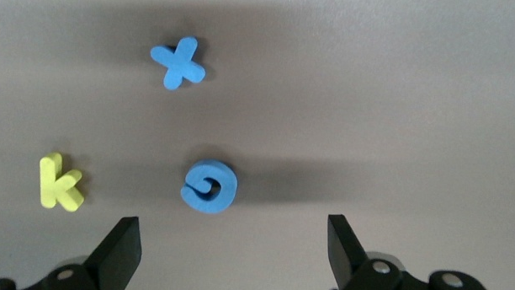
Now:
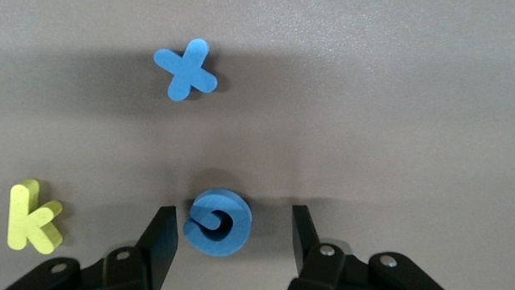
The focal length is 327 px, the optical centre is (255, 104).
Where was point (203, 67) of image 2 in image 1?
[192, 59]
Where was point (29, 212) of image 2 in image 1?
[56, 179]
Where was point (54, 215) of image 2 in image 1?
[76, 181]
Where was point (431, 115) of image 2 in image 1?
[388, 99]
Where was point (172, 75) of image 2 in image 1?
[166, 68]
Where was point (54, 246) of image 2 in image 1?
[78, 205]
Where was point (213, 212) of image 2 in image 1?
[204, 179]
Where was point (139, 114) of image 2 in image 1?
[140, 99]
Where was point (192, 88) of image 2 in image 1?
[183, 78]
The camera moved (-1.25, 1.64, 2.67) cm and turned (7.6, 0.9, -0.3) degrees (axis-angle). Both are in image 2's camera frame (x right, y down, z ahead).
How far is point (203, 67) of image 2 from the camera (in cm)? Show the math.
In image 1: (192, 59)
Lens distortion: small
With the camera's turn undone = (192, 59) rotated by (-7.6, -0.9, 0.3) degrees = (187, 102)
Parallax in y = 102 - 67 = 35 px
Pixels from centre = 102 - 104 = -2 px
Depth = (focal length · move down - pixels from centre · move ahead) / parallax = (327 · 1.64 - (-2) · 2.67) / 35 = (536.28 - (-5.34)) / 35 = 541.62 / 35 = 15.5 cm
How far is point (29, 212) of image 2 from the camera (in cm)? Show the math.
In image 1: (56, 179)
Lens distortion: small
With the camera's turn undone = (56, 179) rotated by (-7.6, -0.9, 0.3) degrees = (40, 226)
Parallax in y = 226 - 212 = 14 px
Pixels from centre = 226 - 104 = 122 px
Depth = (focal length · move down - pixels from centre · move ahead) / parallax = (327 · 1.64 - 122 · 2.67) / 14 = (536.28 - 325.74) / 14 = 210.54 / 14 = 15.0 cm
